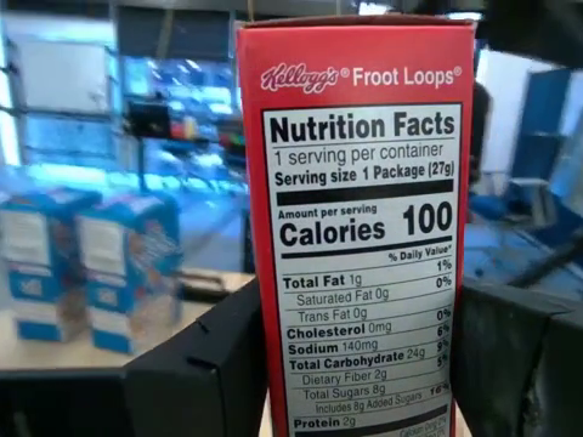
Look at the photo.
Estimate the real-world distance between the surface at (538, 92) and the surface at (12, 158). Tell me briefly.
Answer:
That's roughly 4.84 metres.
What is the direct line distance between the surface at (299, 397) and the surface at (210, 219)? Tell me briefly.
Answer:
Roughly 3.83 metres.
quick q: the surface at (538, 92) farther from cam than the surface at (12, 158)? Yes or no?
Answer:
no
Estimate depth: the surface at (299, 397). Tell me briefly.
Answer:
Depth: 0.08 metres.
